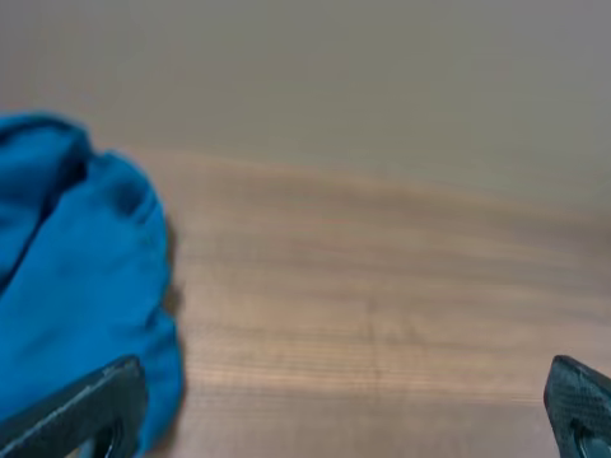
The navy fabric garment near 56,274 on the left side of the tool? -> yes
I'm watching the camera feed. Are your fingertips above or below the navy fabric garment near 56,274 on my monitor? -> In the 2D image, the fingertips are below the navy fabric garment near 56,274.
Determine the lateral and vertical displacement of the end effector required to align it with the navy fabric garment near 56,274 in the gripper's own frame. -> Go 19.9cm to the left and 7.8cm down.
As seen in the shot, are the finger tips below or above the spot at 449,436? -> The finger tips appear above the spot at 449,436 in the shot.
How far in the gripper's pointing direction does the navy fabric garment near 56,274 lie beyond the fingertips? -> 16.5cm more.
